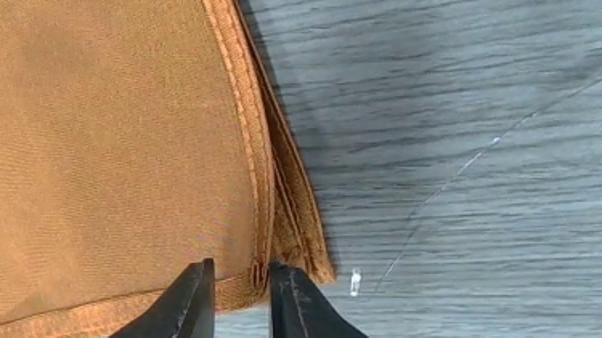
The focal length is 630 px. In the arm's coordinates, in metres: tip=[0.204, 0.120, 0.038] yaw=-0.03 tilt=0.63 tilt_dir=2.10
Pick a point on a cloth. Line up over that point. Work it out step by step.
Cloth: pixel (12, 116)
Going straight down, the gripper lands at: (270, 248)
Gap right in the image ≈ -0.082 m
Gap up in the image ≈ 0.029 m
Image right, in the arm's axes = (cos(yaw), sin(yaw)) = (cos(-0.03), sin(-0.03)) = (1.000, -0.030)
Image up, in the arm's axes = (-sin(yaw), cos(yaw)) = (0.030, 1.000)
Move = gap right × image right + gap up × image up = -0.082 × (1.000, -0.030) + 0.029 × (0.030, 1.000) = (-0.081, 0.031) m
New position = tip + move = (0.204, 0.120) + (-0.081, 0.031) = (0.123, 0.151) m
Length of the move = √((-0.081)² + 0.031²) = 0.087 m
Already lined up (within 0.02 m)? 0.087 ≥ 0.02, so no
